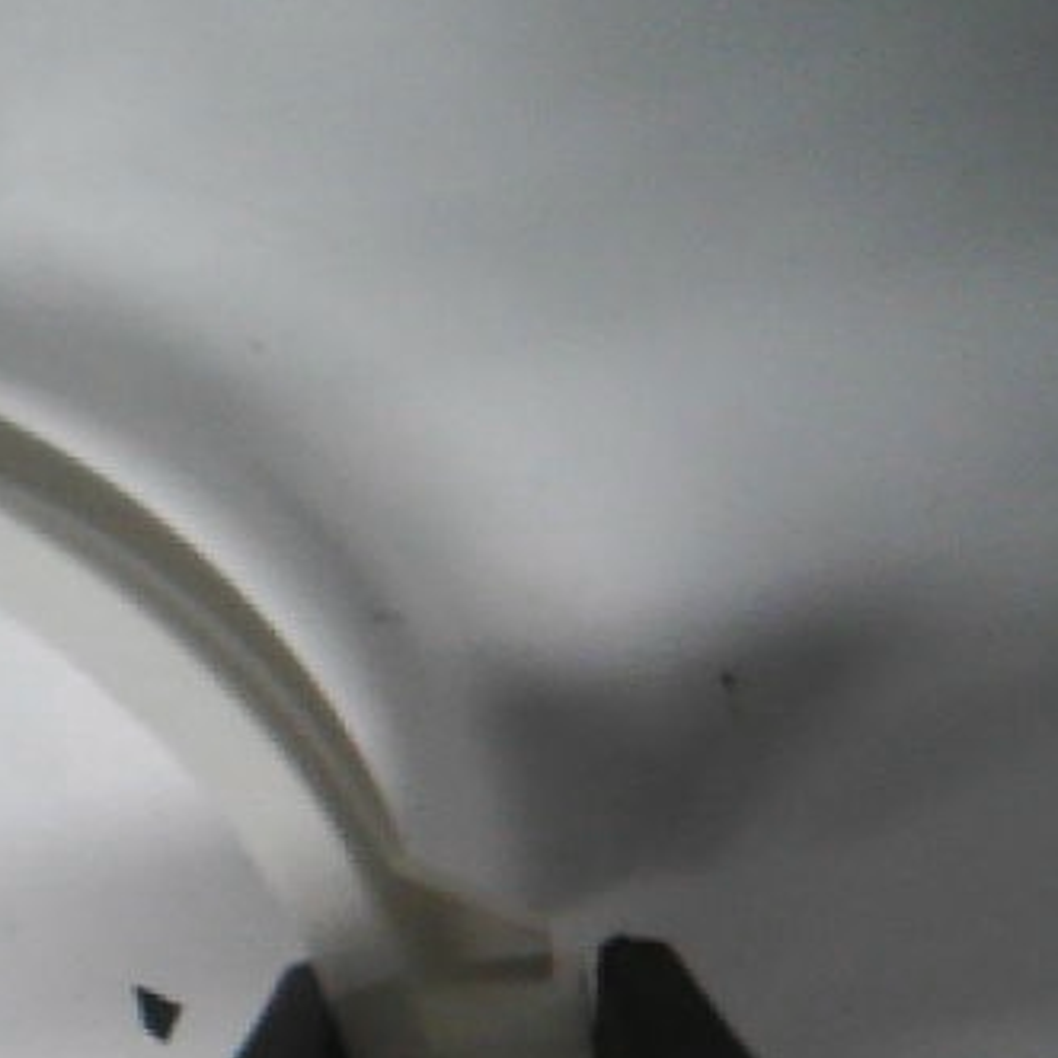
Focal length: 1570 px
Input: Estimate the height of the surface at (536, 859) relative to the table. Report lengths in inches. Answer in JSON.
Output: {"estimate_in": 0.0}
